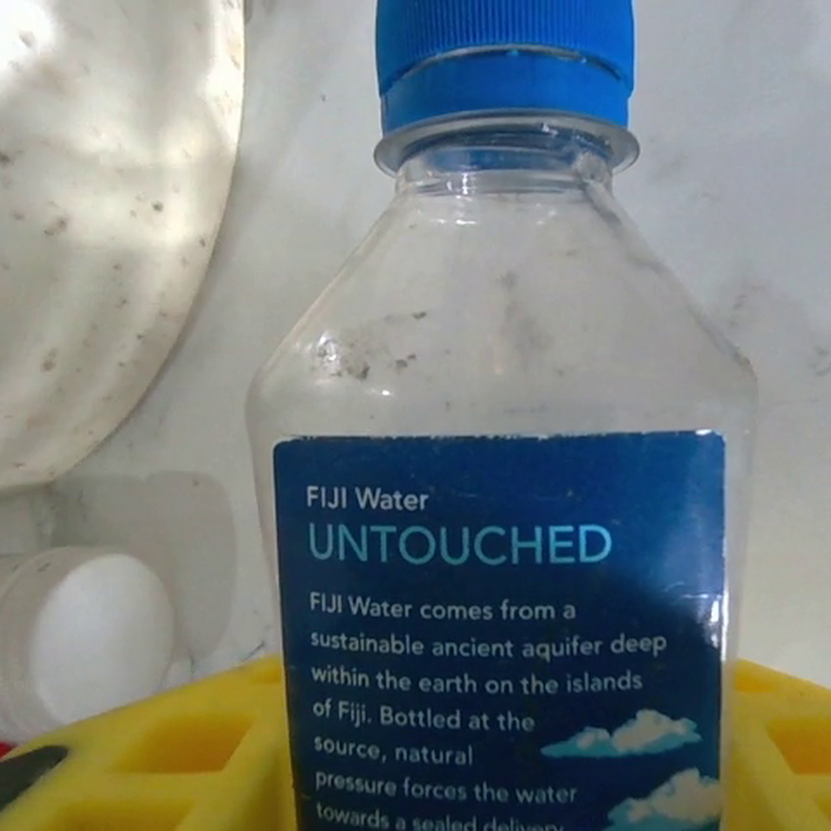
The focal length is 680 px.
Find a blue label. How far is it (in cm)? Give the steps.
Position in the image: (504, 601)
Edge pixels: (284, 631), (721, 631)
Apparent span = 721 - 284 = 437 px
Real span ~ 3.9 cm
Distance from the camera = focal length * real span / apparent span = 680 * 3.9 / 437 = 6.1 cm
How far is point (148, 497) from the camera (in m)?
0.167
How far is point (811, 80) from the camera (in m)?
0.110
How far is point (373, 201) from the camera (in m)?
0.140
